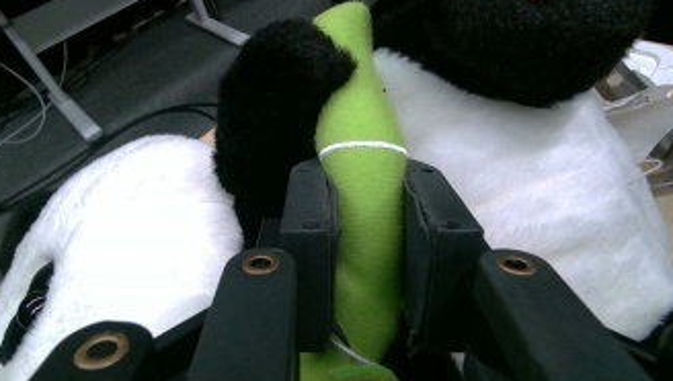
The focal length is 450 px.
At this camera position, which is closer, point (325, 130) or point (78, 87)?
point (325, 130)

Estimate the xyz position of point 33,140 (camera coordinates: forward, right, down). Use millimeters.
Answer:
(1738, -1217, -202)

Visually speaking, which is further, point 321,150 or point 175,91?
point 175,91

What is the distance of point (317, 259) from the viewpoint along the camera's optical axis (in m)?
0.077

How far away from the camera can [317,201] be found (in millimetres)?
86

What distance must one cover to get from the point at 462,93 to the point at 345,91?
0.129 feet

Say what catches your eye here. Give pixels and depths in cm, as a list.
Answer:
- green plush stalk [362,134]: 10.2 cm

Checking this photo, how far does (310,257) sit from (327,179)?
0.080 ft

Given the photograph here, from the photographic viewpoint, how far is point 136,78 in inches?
76.24

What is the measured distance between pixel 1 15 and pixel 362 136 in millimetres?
1987

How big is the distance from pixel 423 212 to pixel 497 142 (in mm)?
53

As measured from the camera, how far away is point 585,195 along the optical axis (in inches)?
4.59

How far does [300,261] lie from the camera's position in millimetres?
77

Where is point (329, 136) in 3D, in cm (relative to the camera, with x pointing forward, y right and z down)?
(10.6, -0.2, -1.3)

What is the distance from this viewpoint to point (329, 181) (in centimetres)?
9.6

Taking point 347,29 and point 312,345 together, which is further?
point 347,29

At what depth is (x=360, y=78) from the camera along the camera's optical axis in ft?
0.385

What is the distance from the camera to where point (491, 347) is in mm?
71
